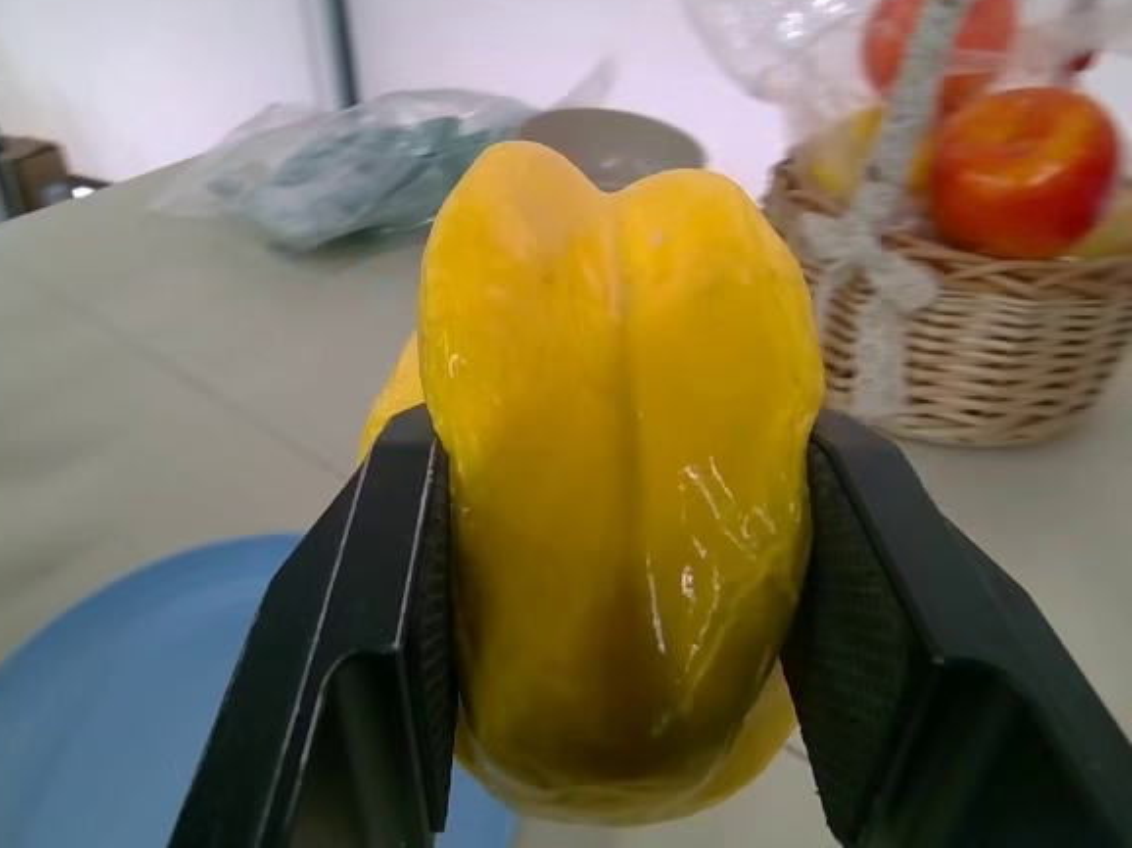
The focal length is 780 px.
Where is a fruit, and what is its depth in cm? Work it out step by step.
Location: (1025, 163)
Edges: (1025, 89), (1025, 257)
Span in pixels = 257 - 89 = 168 px
Actual span ≈ 7.1 cm
Distance = focal length × actual span / span in pixels = 780 × 7.1 / 168 = 33.0 cm
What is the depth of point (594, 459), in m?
0.070
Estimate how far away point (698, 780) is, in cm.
7.0
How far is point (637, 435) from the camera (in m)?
0.072
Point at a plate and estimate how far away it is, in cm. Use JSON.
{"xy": [71, 751], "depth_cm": 26.9}
